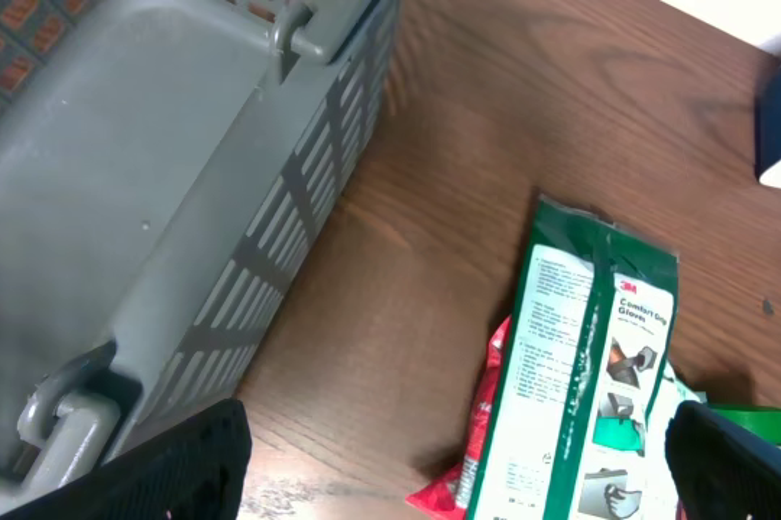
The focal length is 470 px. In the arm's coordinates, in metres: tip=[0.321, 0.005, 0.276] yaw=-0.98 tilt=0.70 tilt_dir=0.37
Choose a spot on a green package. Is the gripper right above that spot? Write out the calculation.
Green package: pixel (561, 470)
Where the gripper would land: (388, 382)
Error right in the image ≈ 0.121 m
Error up in the image ≈ -0.058 m
Image right, in the arm's axes = (cos(yaw), sin(yaw)) = (cos(-0.98), sin(-0.98)) = (0.557, -0.830)
Image up, in the arm's axes = (-sin(yaw), cos(yaw)) = (0.830, 0.557)
Move = error right × image right + error up × image up = 0.121 × (0.557, -0.830) + (-0.058) × (0.830, 0.557) = (0.019, -0.133) m
Goal = tip + move = (0.321, 0.005) + (0.019, -0.133) = (0.340, -0.128) m
Length of the move = √(0.019² + (-0.133)²) = 0.134 m
Lined up (within 0.02 m)? 0.134 ≥ 0.02, so no
